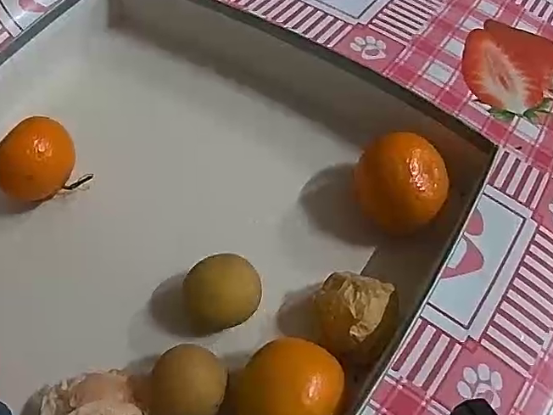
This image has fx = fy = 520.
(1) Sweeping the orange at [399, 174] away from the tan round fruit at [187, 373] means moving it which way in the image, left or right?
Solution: Right.
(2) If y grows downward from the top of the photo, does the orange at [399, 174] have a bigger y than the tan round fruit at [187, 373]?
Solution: No.
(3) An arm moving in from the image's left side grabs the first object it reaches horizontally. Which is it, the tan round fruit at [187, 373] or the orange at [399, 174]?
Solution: The tan round fruit.
